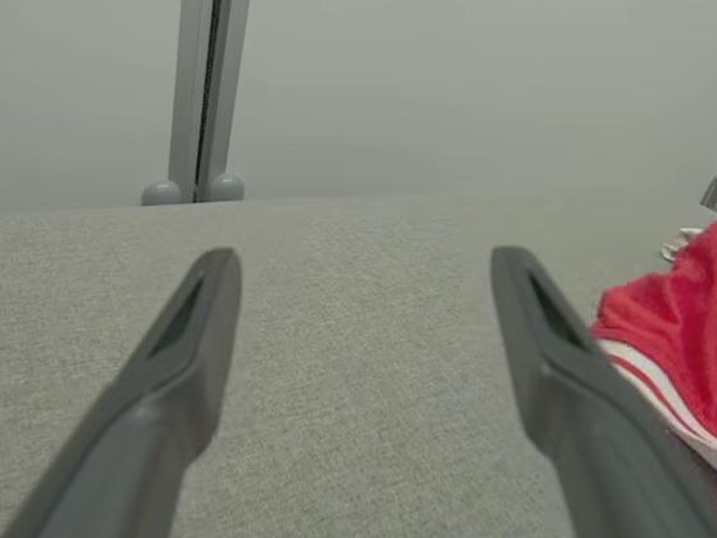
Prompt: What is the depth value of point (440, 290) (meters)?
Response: 0.337m.

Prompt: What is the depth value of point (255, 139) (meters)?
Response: 0.692m.

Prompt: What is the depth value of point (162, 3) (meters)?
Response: 0.549m.

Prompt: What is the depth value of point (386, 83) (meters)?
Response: 0.720m.

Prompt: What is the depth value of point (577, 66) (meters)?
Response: 0.828m.

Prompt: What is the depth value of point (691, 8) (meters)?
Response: 0.851m.

